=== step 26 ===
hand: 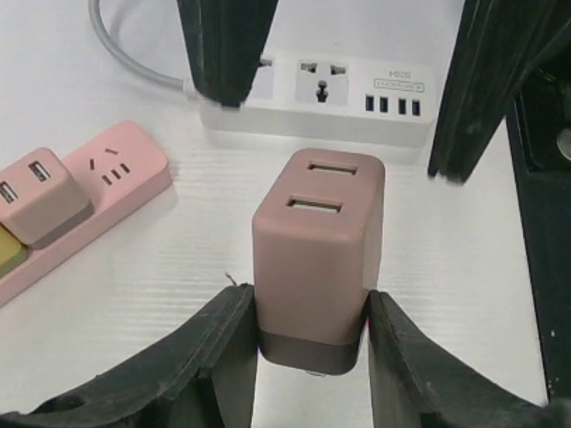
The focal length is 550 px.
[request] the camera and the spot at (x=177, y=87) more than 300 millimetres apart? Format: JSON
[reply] {"value": true}
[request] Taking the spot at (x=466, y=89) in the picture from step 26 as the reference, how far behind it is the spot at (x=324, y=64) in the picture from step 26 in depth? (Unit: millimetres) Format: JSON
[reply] {"value_mm": 274}
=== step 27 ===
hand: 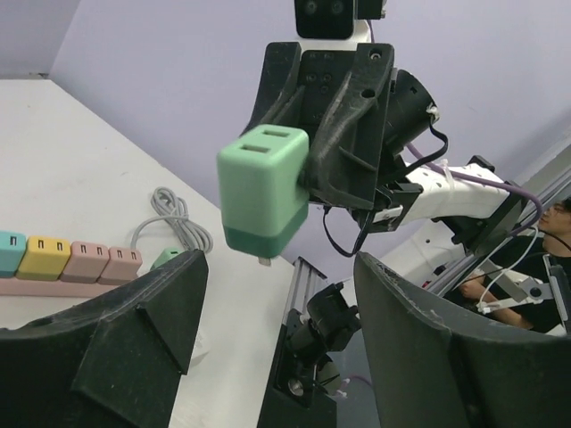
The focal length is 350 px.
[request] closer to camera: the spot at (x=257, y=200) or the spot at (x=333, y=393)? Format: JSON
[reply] {"value": "spot at (x=257, y=200)"}
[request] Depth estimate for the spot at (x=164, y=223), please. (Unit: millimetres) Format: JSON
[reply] {"value_mm": 657}
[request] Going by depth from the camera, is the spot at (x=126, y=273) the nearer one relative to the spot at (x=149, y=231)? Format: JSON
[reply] {"value": true}
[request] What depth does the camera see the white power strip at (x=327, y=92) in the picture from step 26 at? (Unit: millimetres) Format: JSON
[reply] {"value_mm": 362}
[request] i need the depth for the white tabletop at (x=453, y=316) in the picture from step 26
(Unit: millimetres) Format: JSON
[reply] {"value_mm": 336}
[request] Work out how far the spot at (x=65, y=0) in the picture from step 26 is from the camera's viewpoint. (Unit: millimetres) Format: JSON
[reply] {"value_mm": 420}
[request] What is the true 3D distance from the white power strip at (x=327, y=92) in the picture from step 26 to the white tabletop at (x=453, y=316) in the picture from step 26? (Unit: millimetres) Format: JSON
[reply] {"value_mm": 166}
